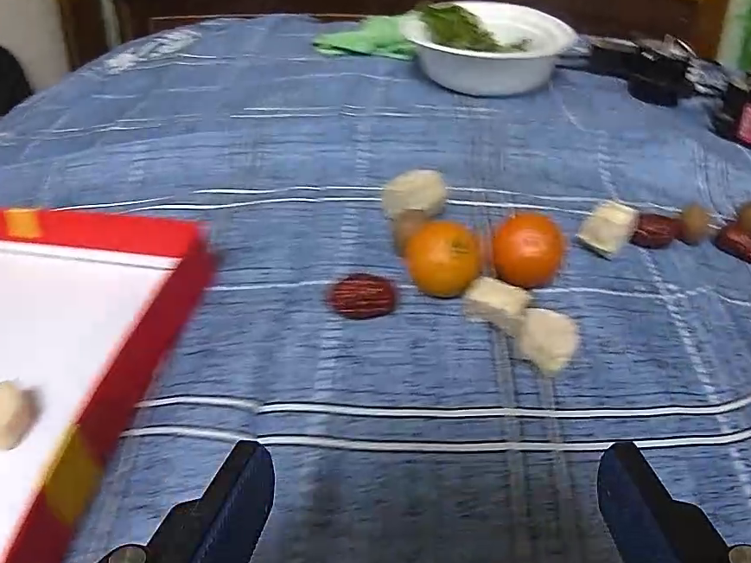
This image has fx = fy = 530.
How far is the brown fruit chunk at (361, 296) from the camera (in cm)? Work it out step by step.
Actual span ≈ 2.9 cm
Edges: (326, 296), (397, 296)
Apparent span = 397 - 326 = 71 px
Depth = focal length * actual span / apparent span = 530 * 2.9 / 71 = 21.6 cm
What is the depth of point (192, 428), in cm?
17.9
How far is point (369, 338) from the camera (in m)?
0.217
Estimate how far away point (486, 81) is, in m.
0.403
